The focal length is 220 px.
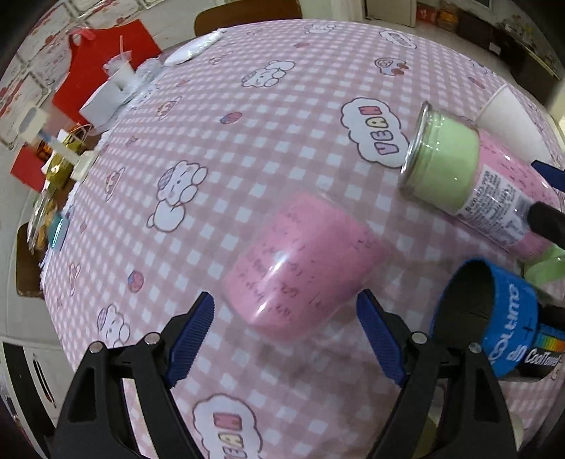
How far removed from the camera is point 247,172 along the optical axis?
181mm

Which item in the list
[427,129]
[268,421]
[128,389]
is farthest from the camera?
[128,389]

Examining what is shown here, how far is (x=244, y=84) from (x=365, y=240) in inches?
10.29

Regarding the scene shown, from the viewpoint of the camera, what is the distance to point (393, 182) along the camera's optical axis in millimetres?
151

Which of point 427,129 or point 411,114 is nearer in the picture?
point 427,129

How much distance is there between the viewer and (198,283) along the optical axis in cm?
15.7

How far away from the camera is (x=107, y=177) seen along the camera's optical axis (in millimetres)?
245

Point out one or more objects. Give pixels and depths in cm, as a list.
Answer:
- pink checked tablecloth (282, 106): 20.3 cm

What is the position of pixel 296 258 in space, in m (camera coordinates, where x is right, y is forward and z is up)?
(0.005, 0.099, -0.010)

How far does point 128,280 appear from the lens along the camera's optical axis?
6.82 inches

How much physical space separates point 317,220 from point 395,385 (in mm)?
122

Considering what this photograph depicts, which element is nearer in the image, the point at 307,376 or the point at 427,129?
the point at 427,129

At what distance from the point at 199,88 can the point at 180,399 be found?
1.282ft

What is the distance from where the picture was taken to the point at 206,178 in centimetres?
18.9

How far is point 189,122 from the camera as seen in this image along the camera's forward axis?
0.756 ft

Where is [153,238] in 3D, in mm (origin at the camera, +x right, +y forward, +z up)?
(-126, 181, -2)

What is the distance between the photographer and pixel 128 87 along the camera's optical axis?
0.34m

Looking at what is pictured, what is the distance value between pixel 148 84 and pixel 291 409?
0.62 m
